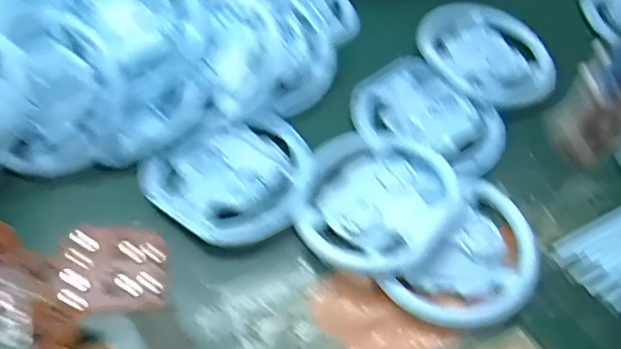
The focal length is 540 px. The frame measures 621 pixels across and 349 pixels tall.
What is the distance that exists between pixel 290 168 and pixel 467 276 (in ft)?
0.432

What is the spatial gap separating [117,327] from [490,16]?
368mm

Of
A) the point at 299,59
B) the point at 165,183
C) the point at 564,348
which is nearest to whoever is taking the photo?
the point at 564,348

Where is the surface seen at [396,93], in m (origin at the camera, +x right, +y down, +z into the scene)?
(0.066, -0.062, 0.414)

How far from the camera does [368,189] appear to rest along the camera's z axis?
0.353m

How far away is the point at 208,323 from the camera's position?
310 millimetres

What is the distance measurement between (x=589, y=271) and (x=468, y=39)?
20.6cm

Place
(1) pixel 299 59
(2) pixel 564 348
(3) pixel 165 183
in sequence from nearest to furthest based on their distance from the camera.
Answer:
1. (2) pixel 564 348
2. (3) pixel 165 183
3. (1) pixel 299 59

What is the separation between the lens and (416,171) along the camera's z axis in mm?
355

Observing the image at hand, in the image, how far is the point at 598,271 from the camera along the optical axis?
33.4cm

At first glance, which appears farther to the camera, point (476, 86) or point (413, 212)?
point (476, 86)

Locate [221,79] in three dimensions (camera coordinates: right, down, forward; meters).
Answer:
(-0.061, -0.066, 0.379)

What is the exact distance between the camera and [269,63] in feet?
1.285

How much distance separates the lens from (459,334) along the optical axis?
314 mm

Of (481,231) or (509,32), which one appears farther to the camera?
(509,32)

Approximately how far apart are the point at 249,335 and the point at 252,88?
0.556 feet

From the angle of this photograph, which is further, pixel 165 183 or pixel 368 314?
pixel 165 183

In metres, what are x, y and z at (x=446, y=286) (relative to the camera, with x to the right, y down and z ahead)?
(0.083, 0.069, 0.327)

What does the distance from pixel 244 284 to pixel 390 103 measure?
176 mm

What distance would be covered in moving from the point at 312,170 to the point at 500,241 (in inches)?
5.11

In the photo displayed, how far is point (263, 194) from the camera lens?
1.147 feet

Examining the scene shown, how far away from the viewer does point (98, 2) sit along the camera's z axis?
394 mm

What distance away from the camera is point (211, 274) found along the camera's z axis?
0.328m
